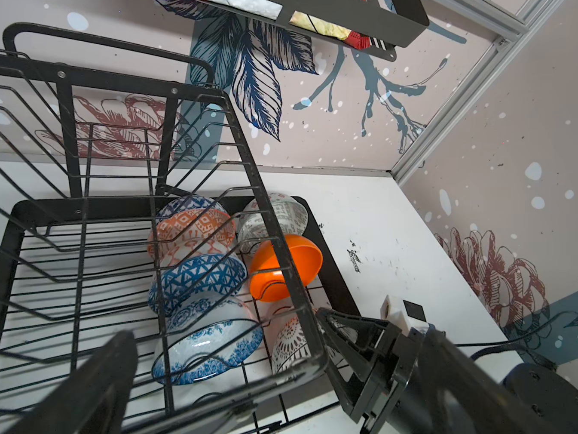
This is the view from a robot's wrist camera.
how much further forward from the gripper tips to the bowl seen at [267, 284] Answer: 0.255 m.
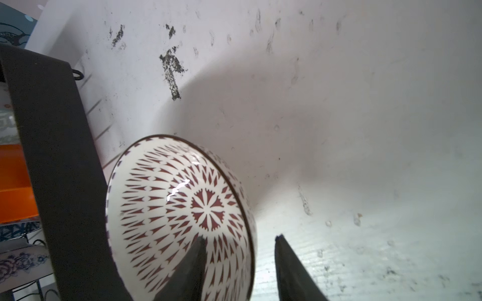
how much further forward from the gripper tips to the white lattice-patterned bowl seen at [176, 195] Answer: 0.053 m.
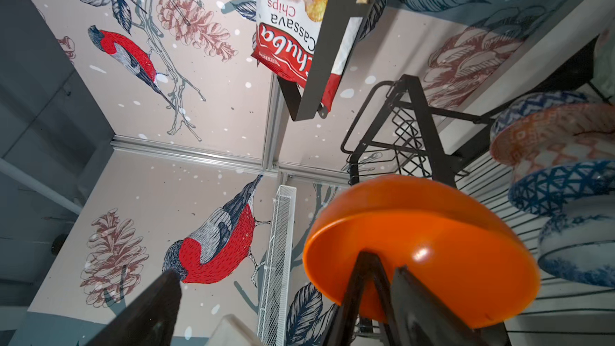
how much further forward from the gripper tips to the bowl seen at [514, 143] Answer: 0.198 m.
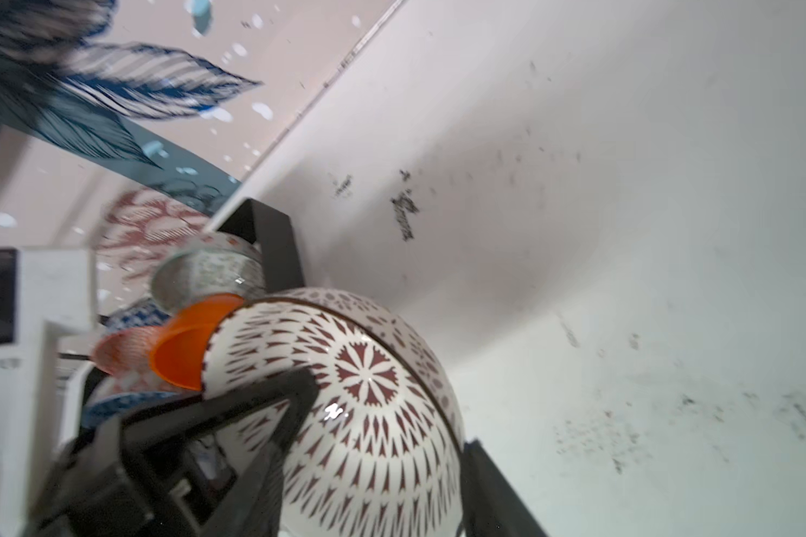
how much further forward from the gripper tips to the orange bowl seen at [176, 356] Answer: 0.203 m.
